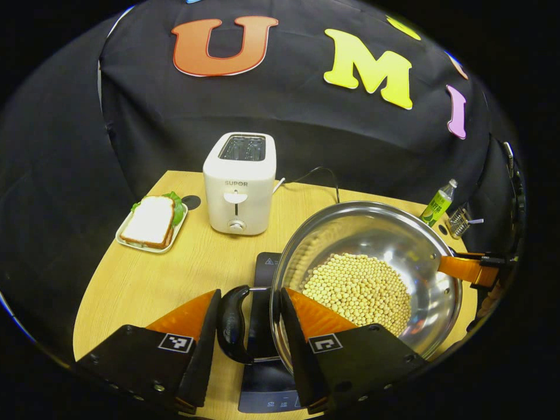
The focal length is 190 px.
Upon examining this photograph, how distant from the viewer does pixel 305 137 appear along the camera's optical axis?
547 mm

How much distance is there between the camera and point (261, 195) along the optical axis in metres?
0.29

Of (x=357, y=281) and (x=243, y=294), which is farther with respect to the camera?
(x=357, y=281)

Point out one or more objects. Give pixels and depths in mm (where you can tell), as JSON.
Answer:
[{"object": "white toaster", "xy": [240, 182], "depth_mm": 266}, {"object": "shiny steel pot", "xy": [368, 274], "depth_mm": 221}, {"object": "flat black induction cooktop", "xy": [266, 379]}]

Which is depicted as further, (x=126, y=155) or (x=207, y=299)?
(x=126, y=155)

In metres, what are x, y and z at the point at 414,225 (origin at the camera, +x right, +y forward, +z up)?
(0.203, 0.226, -0.024)

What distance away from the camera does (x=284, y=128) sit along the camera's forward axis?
1.709 ft

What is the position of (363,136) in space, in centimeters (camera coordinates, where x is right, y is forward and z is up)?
(29.3, 54.7, 28.0)

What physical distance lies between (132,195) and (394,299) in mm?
793

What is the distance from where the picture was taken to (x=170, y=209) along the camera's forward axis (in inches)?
12.84

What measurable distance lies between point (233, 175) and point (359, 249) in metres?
0.22

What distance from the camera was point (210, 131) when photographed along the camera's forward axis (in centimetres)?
49.1

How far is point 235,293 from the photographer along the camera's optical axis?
0.13 m

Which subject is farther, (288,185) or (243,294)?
(288,185)

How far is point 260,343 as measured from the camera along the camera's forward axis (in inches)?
7.00

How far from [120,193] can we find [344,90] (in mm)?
837

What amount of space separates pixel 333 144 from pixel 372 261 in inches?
18.27

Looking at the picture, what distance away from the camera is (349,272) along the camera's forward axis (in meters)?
0.22
